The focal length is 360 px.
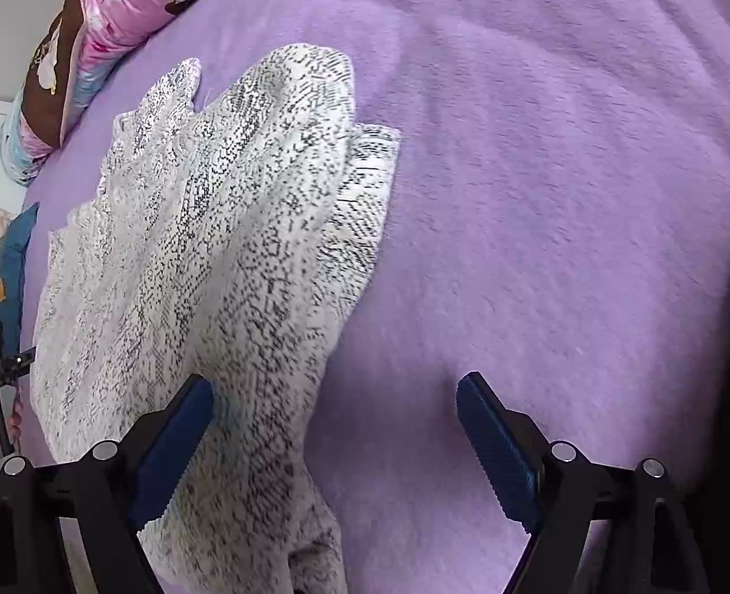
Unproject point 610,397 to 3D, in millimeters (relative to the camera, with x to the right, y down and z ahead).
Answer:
(86, 35, 99)

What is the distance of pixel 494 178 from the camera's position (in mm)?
132

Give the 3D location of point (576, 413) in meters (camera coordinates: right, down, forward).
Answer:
(0.075, 0.041, 0.105)

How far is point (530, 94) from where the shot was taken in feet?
0.415

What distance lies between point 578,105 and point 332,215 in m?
0.118

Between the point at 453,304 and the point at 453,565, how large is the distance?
0.109m

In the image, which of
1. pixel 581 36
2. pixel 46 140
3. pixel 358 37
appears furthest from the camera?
pixel 46 140

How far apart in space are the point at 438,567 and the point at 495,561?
0.080 feet

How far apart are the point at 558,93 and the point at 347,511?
0.206 m

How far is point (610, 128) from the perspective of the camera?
108 millimetres

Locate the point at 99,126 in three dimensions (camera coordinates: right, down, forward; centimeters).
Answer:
(-49.2, -32.3, 47.8)

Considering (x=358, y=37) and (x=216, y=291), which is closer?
(x=216, y=291)

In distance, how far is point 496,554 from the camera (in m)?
0.106

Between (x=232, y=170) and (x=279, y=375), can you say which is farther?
(x=232, y=170)

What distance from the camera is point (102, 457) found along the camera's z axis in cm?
6.1

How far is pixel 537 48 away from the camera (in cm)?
12.5

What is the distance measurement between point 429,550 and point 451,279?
0.112m

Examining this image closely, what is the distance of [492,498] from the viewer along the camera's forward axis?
0.371 feet

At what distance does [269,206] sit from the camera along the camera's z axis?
0.136 metres

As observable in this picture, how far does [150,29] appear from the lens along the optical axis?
0.405 meters

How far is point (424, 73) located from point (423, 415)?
0.162 meters

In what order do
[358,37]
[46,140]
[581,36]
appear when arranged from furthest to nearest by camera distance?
1. [46,140]
2. [358,37]
3. [581,36]
